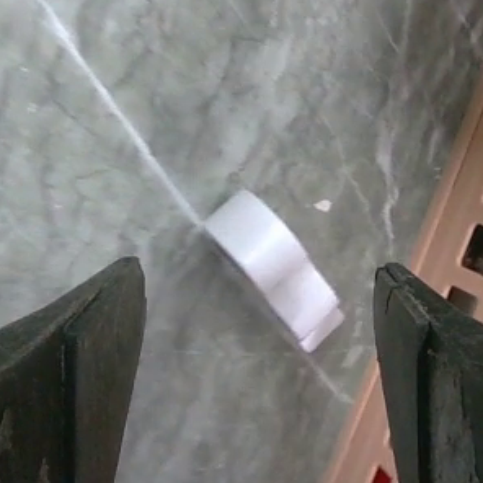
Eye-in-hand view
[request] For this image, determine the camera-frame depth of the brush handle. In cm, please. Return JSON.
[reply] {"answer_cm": null}
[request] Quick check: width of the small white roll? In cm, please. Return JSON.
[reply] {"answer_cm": 1.5}
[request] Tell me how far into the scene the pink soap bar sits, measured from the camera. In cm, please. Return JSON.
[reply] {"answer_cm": null}
